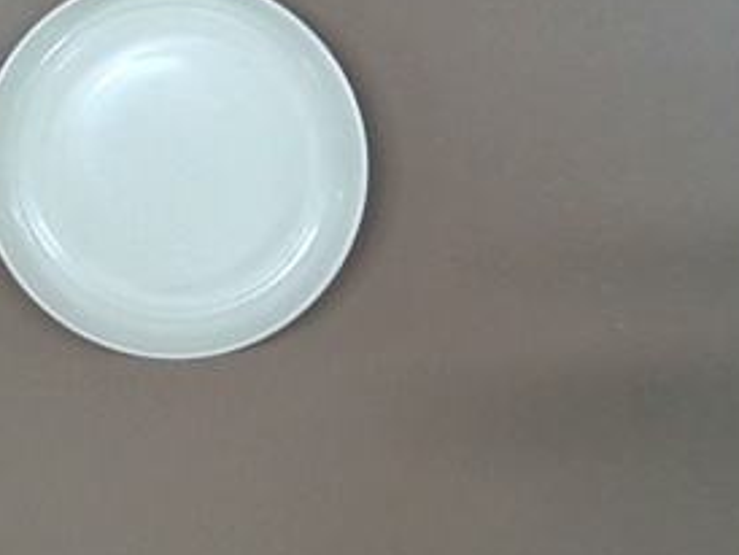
(1) Need depth of the beige plate at (173, 162) from the camera. (in mm)
Solution: 542 mm.
(2) Need depth of pixel (535, 157) from the camera. (in mm)
Solution: 562 mm.
(3) Need depth of pixel (503, 195) from the camera. (in mm)
Solution: 565 mm.
(4) Need depth of pixel (341, 154) from the camera. (in mm)
Solution: 540 mm.
(5) Need depth of pixel (268, 103) from the camera. (in mm)
Solution: 538 mm.
